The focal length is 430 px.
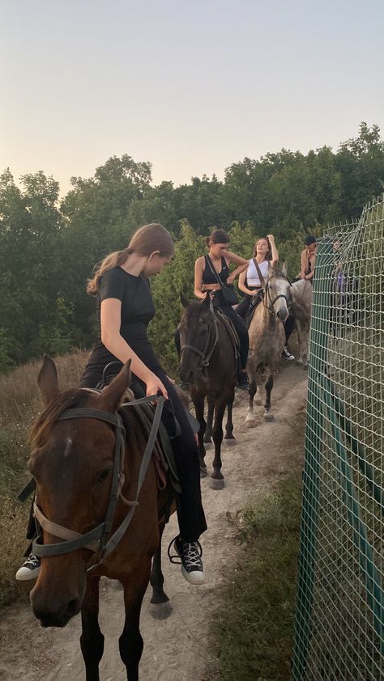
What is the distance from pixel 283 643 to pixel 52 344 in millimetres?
17344

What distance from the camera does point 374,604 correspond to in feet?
6.12

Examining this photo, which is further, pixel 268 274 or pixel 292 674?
pixel 268 274

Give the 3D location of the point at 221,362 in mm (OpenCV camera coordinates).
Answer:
(439, 330, 6316)

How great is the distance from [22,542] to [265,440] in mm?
4197

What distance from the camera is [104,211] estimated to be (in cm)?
3519

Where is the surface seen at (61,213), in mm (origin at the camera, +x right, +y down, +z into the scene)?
(-7484, -7297, 24516)

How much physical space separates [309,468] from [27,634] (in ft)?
9.36

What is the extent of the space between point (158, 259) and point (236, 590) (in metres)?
3.08

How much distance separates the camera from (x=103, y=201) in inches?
1409

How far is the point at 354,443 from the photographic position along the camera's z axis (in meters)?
2.63

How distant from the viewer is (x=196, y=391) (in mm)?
6402

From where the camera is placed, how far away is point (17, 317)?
20.3 meters

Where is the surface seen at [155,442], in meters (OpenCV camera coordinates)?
(-0.24, 0.66, 2.77)

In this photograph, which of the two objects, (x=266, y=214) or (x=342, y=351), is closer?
(x=342, y=351)

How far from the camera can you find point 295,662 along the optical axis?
9.67 feet

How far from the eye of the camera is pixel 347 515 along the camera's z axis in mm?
2428

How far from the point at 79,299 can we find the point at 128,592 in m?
22.0

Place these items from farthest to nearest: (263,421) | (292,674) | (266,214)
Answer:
(266,214), (263,421), (292,674)

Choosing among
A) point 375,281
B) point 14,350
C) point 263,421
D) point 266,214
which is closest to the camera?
point 375,281

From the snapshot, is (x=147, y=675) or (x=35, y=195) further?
(x=35, y=195)

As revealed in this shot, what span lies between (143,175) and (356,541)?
57.9m

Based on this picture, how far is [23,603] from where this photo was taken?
399cm
